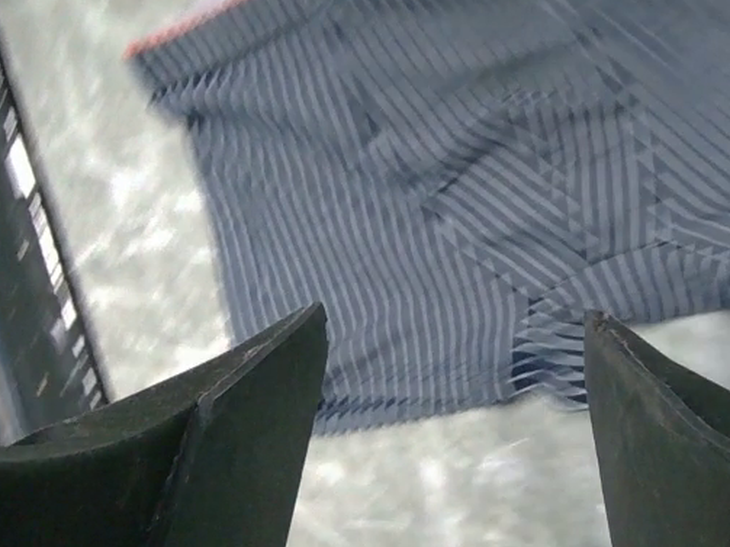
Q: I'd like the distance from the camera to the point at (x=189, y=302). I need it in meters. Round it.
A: The depth is 0.36 m.
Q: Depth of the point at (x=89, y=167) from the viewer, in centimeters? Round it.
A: 39 cm.
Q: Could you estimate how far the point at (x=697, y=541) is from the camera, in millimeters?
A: I'd say 68 mm.
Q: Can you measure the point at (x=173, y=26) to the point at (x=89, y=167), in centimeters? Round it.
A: They're about 9 cm apart.
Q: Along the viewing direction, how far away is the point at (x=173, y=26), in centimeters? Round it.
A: It's 35 cm away.
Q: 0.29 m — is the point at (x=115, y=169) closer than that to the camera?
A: No
